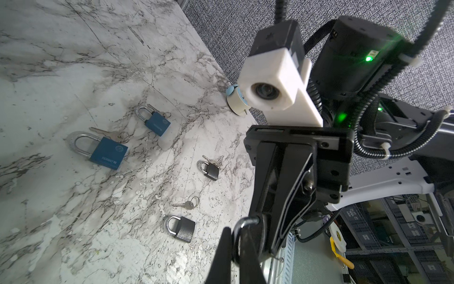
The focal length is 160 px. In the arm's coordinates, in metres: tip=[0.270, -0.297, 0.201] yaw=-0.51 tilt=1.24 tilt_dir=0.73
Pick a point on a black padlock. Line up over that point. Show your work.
Black padlock: at (183, 233)
Going straight down, the gripper lands at: (126, 257)
Offset right in the image ≈ 0.070 m
Offset up in the image ≈ 0.032 m
Image right, in the arm's axes = (cos(yaw), sin(yaw)) = (cos(-0.51), sin(-0.51)) = (0.873, -0.488)
Image up, in the arm's axes = (-sin(yaw), cos(yaw)) = (0.488, 0.873)
Move = offset right · image right + offset up · image up = 0.070 · (0.873, -0.488) + 0.032 · (0.488, 0.873) = (0.077, -0.006) m
Target = tip + move = (0.270, -0.297) + (0.077, -0.006) = (0.347, -0.303) m
Length of the move = √(0.077² + (-0.006)²) = 0.077 m
Lined up before the move (within 0.02 m)? 0.077 ≥ 0.02, so no
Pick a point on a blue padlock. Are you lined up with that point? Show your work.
Blue padlock: at (107, 155)
Going straight down, the gripper lands at: (126, 257)
Offset right in the image ≈ -0.068 m
Offset up in the image ≈ 0.110 m
Image right, in the arm's axes = (cos(yaw), sin(yaw)) = (cos(-0.51), sin(-0.51)) = (0.873, -0.488)
Image up, in the arm's axes = (-sin(yaw), cos(yaw)) = (0.488, 0.873)
Move = offset right · image right + offset up · image up = -0.068 · (0.873, -0.488) + 0.110 · (0.488, 0.873) = (-0.006, 0.129) m
Target = tip + move = (0.270, -0.297) + (-0.006, 0.129) = (0.264, -0.168) m
Length of the move = √((-0.006)² + 0.129²) = 0.129 m
Lined up (within 0.02 m)? 0.129 ≥ 0.02, so no
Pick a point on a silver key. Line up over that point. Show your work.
Silver key: at (120, 137)
Going straight down, the gripper lands at: (126, 257)
Offset right in the image ≈ -0.064 m
Offset up in the image ≈ 0.151 m
Image right, in the arm's axes = (cos(yaw), sin(yaw)) = (cos(-0.51), sin(-0.51)) = (0.873, -0.488)
Image up, in the arm's axes = (-sin(yaw), cos(yaw)) = (0.488, 0.873)
Move = offset right · image right + offset up · image up = -0.064 · (0.873, -0.488) + 0.151 · (0.488, 0.873) = (0.018, 0.163) m
Target = tip + move = (0.270, -0.297) + (0.018, 0.163) = (0.288, -0.134) m
Length of the move = √(0.018² + 0.163²) = 0.164 m
Lined up before the move (within 0.02 m)? 0.164 ≥ 0.02, so no
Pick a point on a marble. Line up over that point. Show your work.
Marble: at (93, 58)
Going straight down, the gripper lands at: (126, 257)
Offset right in the image ≈ -0.151 m
Offset up in the image ≈ 0.268 m
Image right, in the arm's axes = (cos(yaw), sin(yaw)) = (cos(-0.51), sin(-0.51)) = (0.873, -0.488)
Image up, in the arm's axes = (-sin(yaw), cos(yaw)) = (0.488, 0.873)
Move = offset right · image right + offset up · image up = -0.151 · (0.873, -0.488) + 0.268 · (0.488, 0.873) = (-0.001, 0.308) m
Target = tip + move = (0.270, -0.297) + (-0.001, 0.308) = (0.269, 0.011) m
Length of the move = √((-0.001)² + 0.308²) = 0.308 m
Lined up before the move (within 0.02 m)? 0.308 ≥ 0.02, so no
